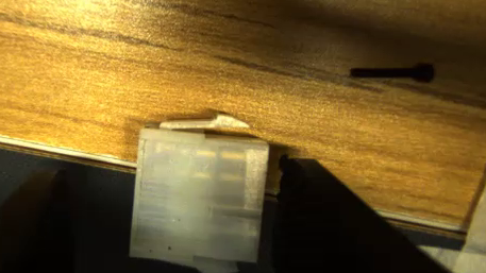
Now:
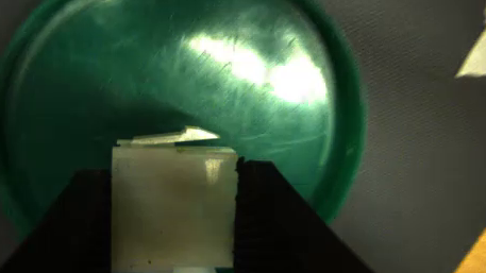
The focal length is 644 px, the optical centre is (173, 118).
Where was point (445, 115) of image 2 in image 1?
out of view
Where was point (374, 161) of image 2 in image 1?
out of view
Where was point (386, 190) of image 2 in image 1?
out of view
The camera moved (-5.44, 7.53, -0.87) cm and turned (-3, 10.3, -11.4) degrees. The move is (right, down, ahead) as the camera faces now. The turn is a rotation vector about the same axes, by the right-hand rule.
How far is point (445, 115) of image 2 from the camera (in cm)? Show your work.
In image 1: out of view, so can't triangulate
Depth by eye ≈ 17.5 cm
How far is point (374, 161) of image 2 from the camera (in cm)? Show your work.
In image 1: out of view, so can't triangulate
Depth by eye ≈ 17.6 cm
